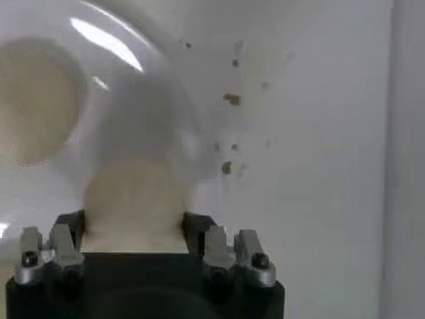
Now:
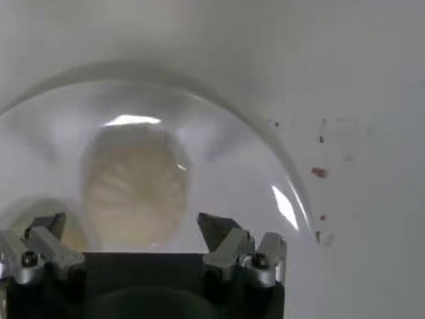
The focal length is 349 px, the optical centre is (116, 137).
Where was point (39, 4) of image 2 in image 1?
out of view
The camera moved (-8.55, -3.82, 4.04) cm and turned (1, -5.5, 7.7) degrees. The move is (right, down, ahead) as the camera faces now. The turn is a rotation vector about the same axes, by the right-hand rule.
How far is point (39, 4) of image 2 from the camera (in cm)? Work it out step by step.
In image 1: out of view, so can't triangulate
Estimated depth ≈ 26.4 cm
